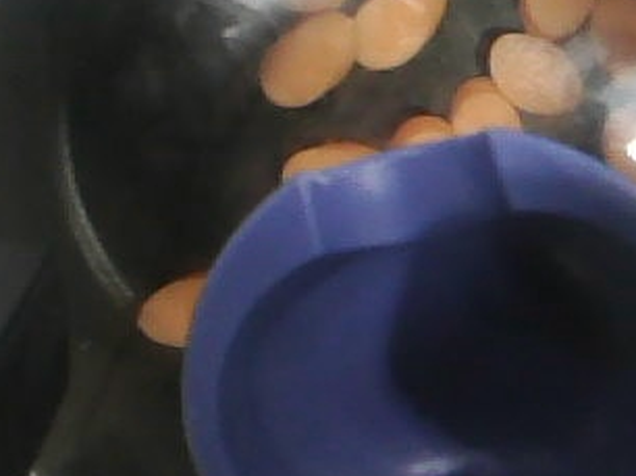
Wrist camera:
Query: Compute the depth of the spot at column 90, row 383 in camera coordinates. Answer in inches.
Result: Roughly 7.3 inches.
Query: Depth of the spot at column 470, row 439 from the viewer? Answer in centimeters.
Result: Approximately 10.6 centimeters.
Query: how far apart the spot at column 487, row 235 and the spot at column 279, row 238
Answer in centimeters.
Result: About 2.0 centimeters.
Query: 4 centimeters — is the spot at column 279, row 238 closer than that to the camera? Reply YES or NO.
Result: NO
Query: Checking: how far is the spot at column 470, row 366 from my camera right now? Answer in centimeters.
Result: About 10.5 centimeters.
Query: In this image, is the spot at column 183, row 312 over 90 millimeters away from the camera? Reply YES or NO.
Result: YES
